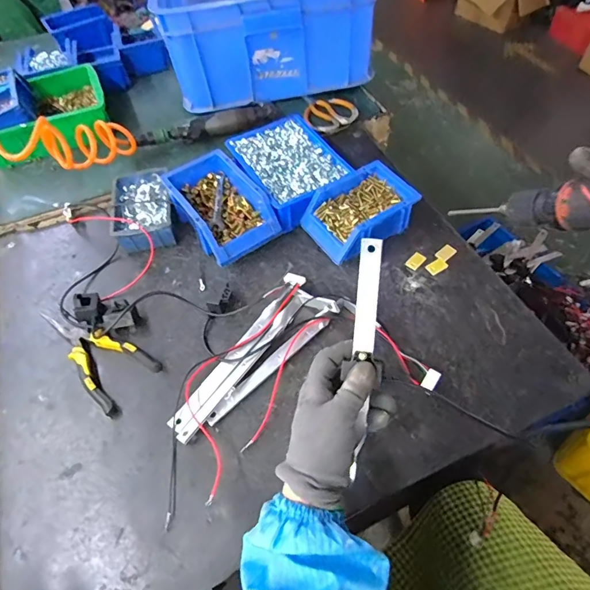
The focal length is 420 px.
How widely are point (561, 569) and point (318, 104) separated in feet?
2.848

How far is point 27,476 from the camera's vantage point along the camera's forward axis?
0.486 metres

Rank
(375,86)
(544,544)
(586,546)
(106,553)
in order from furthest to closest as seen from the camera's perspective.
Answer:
(375,86)
(586,546)
(544,544)
(106,553)

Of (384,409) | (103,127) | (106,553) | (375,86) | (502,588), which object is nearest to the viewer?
(384,409)

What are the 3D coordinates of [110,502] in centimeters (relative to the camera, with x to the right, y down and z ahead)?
(-20.8, 23.3, 46.7)

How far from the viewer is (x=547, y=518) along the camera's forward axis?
1.056m

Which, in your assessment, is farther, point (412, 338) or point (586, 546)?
point (586, 546)

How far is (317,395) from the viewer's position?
393 millimetres

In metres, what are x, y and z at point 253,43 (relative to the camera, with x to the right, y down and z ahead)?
(-0.077, -0.471, 0.777)

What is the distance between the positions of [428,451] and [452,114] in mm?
2021

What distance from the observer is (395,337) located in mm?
561

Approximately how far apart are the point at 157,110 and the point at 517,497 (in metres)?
1.292

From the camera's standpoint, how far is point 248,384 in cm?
53.2

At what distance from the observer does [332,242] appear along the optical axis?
620mm

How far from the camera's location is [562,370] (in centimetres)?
51.4

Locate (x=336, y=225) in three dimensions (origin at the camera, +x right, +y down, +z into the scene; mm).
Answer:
(63, -105, 629)

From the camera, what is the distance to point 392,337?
56.2 cm

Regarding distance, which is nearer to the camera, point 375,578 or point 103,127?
point 375,578

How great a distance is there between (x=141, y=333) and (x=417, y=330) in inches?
15.23

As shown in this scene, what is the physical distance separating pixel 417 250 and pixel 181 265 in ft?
1.223

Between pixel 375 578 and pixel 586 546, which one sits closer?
pixel 375 578

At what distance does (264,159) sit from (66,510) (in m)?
0.566

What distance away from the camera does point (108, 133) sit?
0.705 metres
